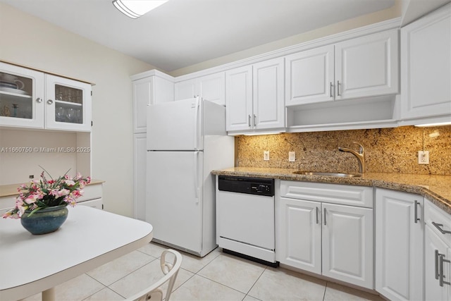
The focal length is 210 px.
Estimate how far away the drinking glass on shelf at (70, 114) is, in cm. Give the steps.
Endpoints: (70, 108), (71, 122)
Physical size ≈ 15.9 cm
Size in the image = √((71 - 70)² + (122 - 108)²) = 14 px
Distance from the camera = focal length · physical size / size in the image = 210 · 15.9 / 14 = 238.5 cm
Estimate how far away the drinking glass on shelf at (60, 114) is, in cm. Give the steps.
Endpoints: (60, 107), (60, 122)
Physical size ≈ 15.6 cm
Size in the image = 122 - 107 = 15 px
Distance from the camera = focal length · physical size / size in the image = 210 · 15.6 / 15 = 218.4 cm
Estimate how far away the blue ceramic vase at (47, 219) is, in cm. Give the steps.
Endpoints: (20, 222), (68, 211)
Physical size ≈ 23.6 cm
Size in the image = √((68 - 20)² + (222 - 211)²) = 49 px
Distance from the camera = focal length · physical size / size in the image = 210 · 23.6 / 49 = 101.1 cm
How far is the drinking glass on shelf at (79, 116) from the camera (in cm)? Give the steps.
Endpoints: (81, 107), (80, 123)
Physical size ≈ 18.9 cm
Size in the image = √((81 - 80)² + (123 - 107)²) = 16 px
Distance from the camera = focal length · physical size / size in the image = 210 · 18.9 / 16 = 248.1 cm
